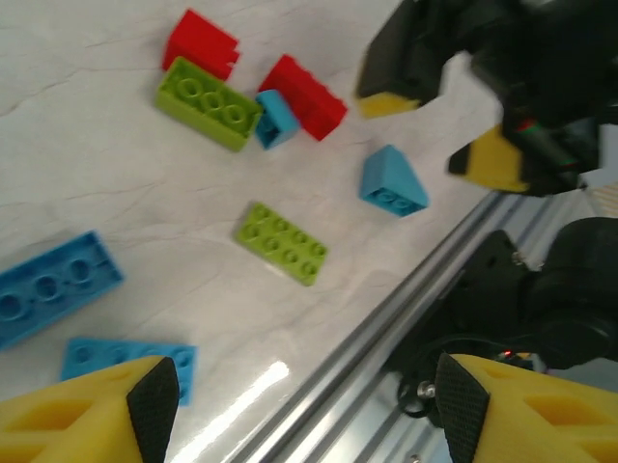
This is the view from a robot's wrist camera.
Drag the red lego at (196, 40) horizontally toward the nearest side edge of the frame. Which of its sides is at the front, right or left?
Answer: left
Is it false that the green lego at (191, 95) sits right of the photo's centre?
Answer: yes
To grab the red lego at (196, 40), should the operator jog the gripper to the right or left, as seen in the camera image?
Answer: left
